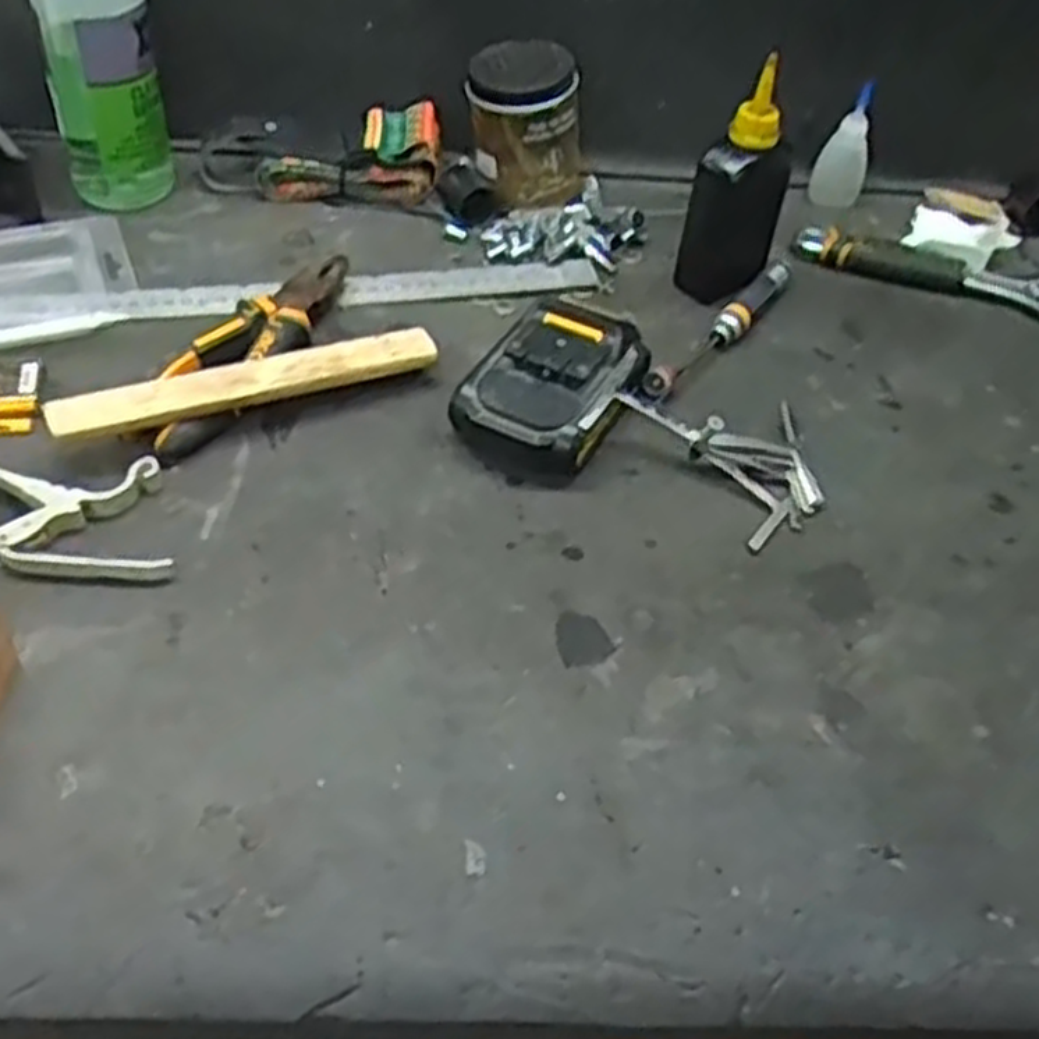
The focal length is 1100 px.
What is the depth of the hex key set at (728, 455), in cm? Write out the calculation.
Endpoints: (618, 392), (759, 552)
True span: about 11.3 cm
Span in pixels = sqrt((759 - 618)^2 + (552 - 392)^2) = 213 px
Distance from the camera = focal length * true span / span in pixels = 1100 * 11.3 / 213 = 58.4 cm
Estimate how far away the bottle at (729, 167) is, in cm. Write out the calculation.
Endpoints: (776, 50), (706, 304)
True span: about 15.7 cm
Span in pixels = sqrt((776 - 706)^2 + (304 - 50)^2) = 263 px
Distance from the camera = focal length * true span / span in pixels = 1100 * 15.7 / 263 = 65.7 cm
